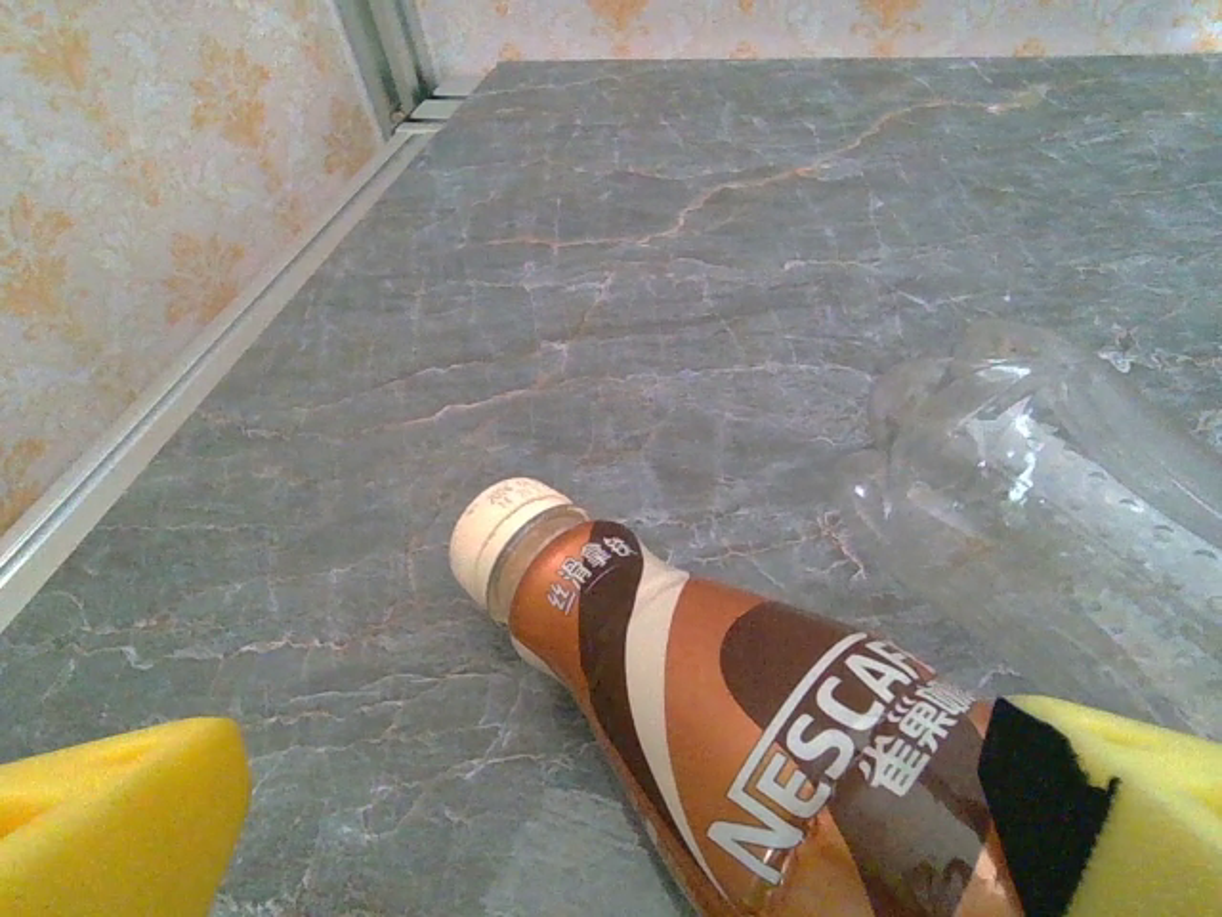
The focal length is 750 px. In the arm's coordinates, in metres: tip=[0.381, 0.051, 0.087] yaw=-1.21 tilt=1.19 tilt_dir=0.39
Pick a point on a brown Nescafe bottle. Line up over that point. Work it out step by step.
Brown Nescafe bottle: pixel (764, 726)
Spot straight below the gripper: (635, 833)
Offset right in the image ≈ 0.021 m
Offset up in the image ≈ 0.008 m
Image right, in the arm's axes = (cos(yaw), sin(yaw)) = (cos(-1.21), sin(-1.21)) = (0.353, -0.936)
Image up, in the arm's axes = (-sin(yaw), cos(yaw)) = (0.936, 0.353)
Move = offset right × image right + offset up × image up = 0.021 × (0.353, -0.936) + 0.008 × (0.936, 0.353) = (0.015, -0.017) m
Target = tip + move = (0.381, 0.051) + (0.015, -0.017) = (0.396, 0.034) m
Length of the move = √(0.015² + (-0.017)²) = 0.023 m
Already lined up (within 0.02 m)? 0.023 ≥ 0.02, so no
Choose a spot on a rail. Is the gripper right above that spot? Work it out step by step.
Rail: pixel (210, 363)
Spot straight below the gripper: (635, 833)
Offset right in the image ≈ -0.161 m
Offset up in the image ≈ 0.183 m
Image right, in the arm's axes = (cos(yaw), sin(yaw)) = (cos(-1.21), sin(-1.21)) = (0.353, -0.936)
Image up, in the arm's axes = (-sin(yaw), cos(yaw)) = (0.936, 0.353)
Move = offset right × image right + offset up × image up = -0.161 × (0.353, -0.936) + 0.183 × (0.936, 0.353) = (0.114, 0.215) m
Target = tip + move = (0.381, 0.051) + (0.114, 0.215) = (0.495, 0.266) m
Length of the move = √(0.114² + 0.215²) = 0.243 m
Lined up (within 0.02 m)? 0.243 ≥ 0.02, so no
